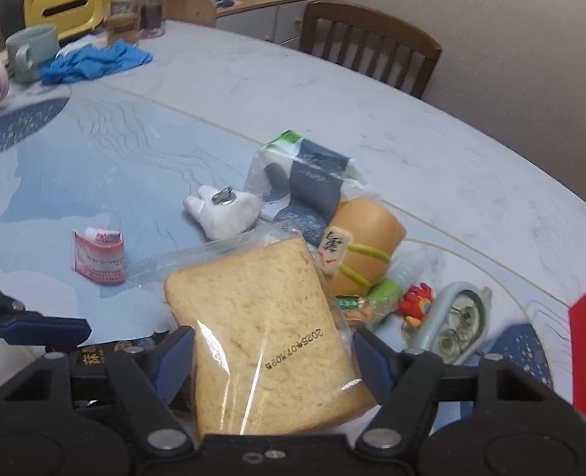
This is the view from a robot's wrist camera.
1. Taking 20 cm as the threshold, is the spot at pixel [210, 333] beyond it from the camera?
No.
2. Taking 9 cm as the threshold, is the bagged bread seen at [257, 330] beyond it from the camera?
Yes.
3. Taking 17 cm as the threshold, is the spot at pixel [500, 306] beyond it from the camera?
Yes.
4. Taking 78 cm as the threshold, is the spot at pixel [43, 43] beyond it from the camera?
No.
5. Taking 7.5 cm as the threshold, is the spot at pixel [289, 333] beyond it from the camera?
Yes.
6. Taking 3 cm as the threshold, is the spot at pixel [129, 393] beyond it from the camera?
Yes.
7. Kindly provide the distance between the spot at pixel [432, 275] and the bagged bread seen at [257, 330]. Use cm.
20.0 cm.
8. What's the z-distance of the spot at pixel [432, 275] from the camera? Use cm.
28.9 cm.
